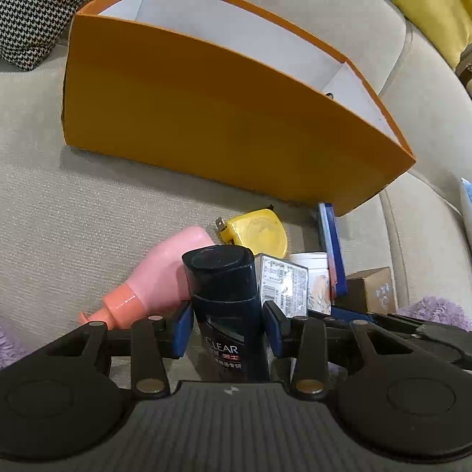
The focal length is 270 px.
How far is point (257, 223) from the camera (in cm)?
20.7
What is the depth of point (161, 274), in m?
0.150
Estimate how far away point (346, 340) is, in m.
0.085
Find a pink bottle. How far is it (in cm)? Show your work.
Pixel: (156, 285)
Opposite edges: (135, 268), (170, 307)
Size in the image = √((170 − 135)² + (307 − 268)²) = 52 px
Actual size ≈ 3.1 cm
Depth = focal length × actual size / size in the image = 270 × 3.1 / 52 = 16.1 cm
